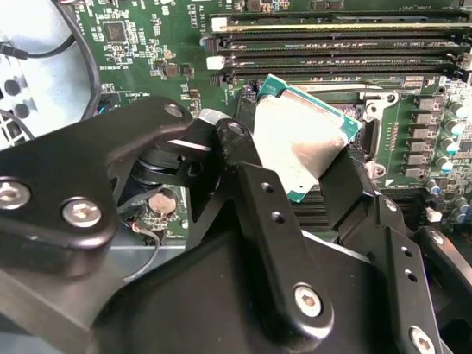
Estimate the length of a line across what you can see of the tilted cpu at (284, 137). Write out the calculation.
True size: about 3.9 cm
Opposite edges: (255, 121), (331, 164)
Size in pixels = sqrt((331 - 255)^2 + (164 - 121)^2) = 87 px
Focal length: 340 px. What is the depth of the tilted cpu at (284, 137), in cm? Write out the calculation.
Distance = focal length * true size / size in pixels = 340 * 3.9 / 87 = 15.2 cm
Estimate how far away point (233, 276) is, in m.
0.069
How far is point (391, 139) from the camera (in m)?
0.234
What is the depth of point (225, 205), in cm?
9.4
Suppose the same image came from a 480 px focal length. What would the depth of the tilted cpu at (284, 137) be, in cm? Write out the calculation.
Distance = focal length * true size / size in pixels = 480 * 3.9 / 87 = 21.5 cm
